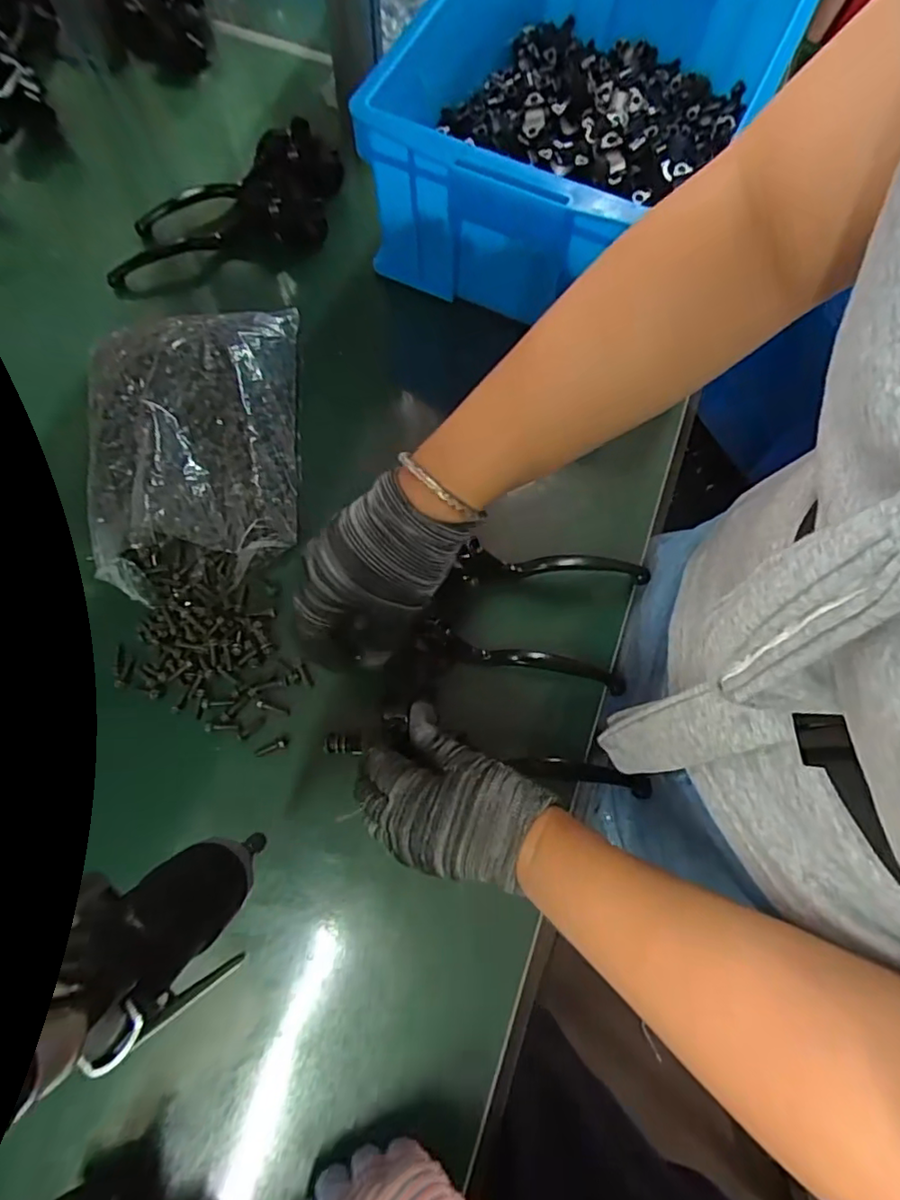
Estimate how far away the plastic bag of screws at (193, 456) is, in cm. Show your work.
Edge pixels: (146, 324), (146, 606)
True size ≈ 24.9 cm
Apparent size = 606 - 324 = 282 px
Focal length ≈ 590 px
Distance = focal length × true size / apparent size = 590 × 24.9 / 282 = 52.1 cm
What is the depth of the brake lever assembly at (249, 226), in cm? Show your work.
Edge pixels: (120, 295), (336, 149)
True size ≈ 26.8 cm
Apparent size = √((336 - 120)² + (295 - 149)²) = 261 px
Distance = focal length × true size / apparent size = 590 × 26.8 / 261 = 60.6 cm
